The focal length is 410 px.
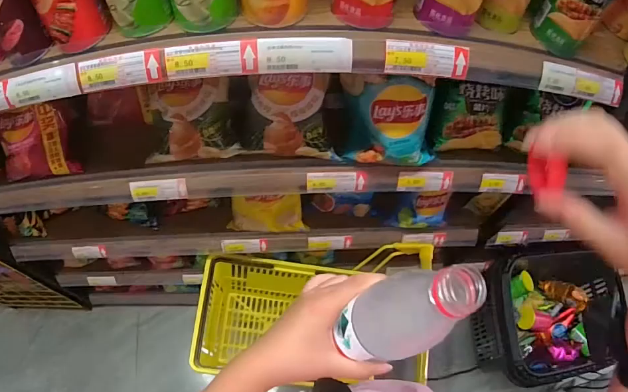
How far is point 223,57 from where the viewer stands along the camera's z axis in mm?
393

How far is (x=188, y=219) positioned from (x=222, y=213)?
0.080 metres

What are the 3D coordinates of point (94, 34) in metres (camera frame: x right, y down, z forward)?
(-0.229, -0.183, 0.371)

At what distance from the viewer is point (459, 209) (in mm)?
885

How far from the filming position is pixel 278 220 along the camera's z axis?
837 mm

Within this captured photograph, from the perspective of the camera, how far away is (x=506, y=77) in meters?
0.572

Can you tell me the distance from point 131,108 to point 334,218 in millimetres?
475

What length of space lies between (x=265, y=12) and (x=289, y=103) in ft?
0.636

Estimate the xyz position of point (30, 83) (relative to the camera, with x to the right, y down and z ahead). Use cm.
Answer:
(-31.3, -13.9, 36.9)

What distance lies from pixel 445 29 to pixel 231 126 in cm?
34.5

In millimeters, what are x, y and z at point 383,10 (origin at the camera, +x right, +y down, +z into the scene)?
(71, -188, 377)

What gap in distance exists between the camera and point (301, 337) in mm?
317

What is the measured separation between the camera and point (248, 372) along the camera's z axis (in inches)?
12.40

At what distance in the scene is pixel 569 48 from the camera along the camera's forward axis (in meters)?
0.403

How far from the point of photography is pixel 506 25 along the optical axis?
1.347 feet

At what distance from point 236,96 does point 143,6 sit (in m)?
0.265

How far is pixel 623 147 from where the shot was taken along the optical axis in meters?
0.170
